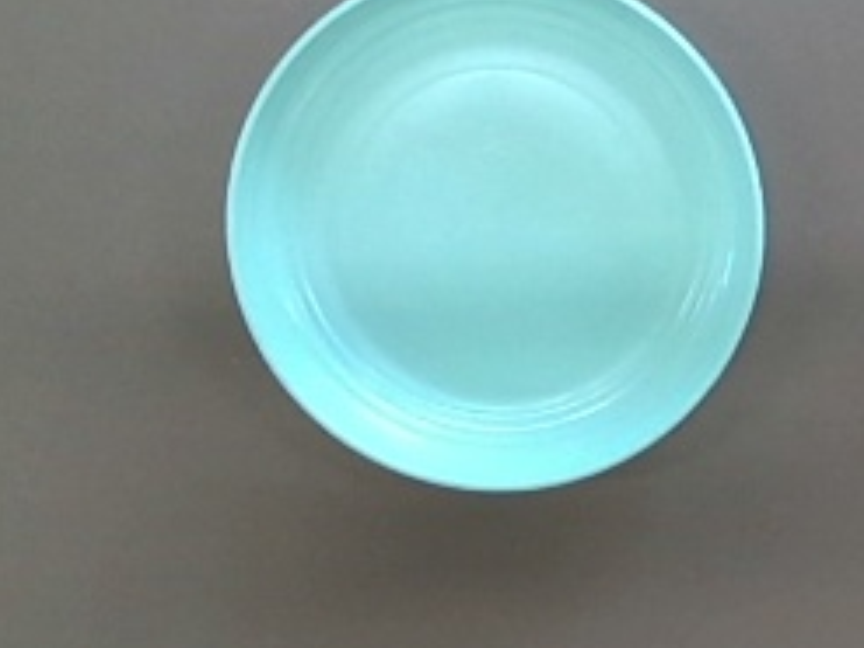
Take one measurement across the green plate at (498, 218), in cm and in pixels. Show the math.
Physical size: about 19.4 cm
Edge pixels: (229, 224), (760, 224)
Size in pixels = 760 - 229 = 531 px
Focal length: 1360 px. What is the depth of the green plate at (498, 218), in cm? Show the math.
Distance = focal length * physical size / size in pixels = 1360 * 19.4 / 531 = 49.7 cm
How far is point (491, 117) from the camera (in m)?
0.507
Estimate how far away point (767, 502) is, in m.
0.549
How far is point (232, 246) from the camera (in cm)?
49.2
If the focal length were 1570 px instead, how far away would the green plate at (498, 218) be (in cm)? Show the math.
Distance = focal length * physical size / size in pixels = 1570 * 19.4 / 531 = 57.4 cm
